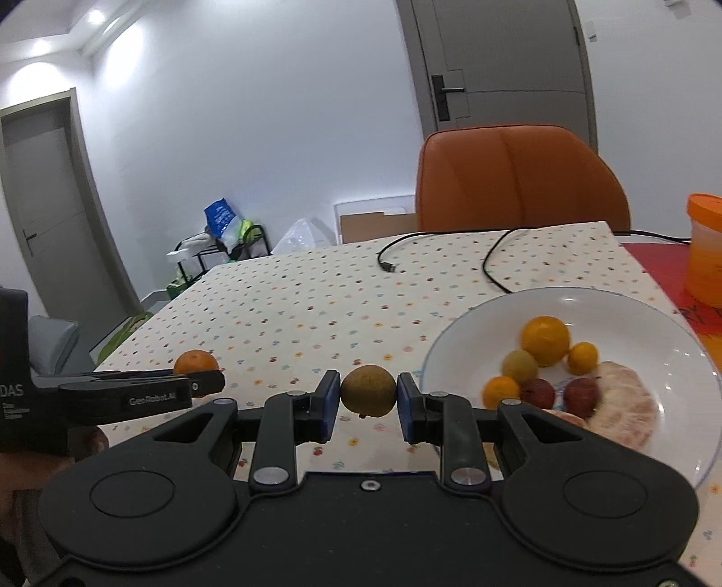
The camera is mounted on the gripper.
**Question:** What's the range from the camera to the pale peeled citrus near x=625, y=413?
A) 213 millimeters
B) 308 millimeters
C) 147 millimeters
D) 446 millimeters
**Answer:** C

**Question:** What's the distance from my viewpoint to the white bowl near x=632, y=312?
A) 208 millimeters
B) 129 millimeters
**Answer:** A

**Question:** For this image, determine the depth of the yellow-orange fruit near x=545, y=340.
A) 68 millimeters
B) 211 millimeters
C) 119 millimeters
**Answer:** B

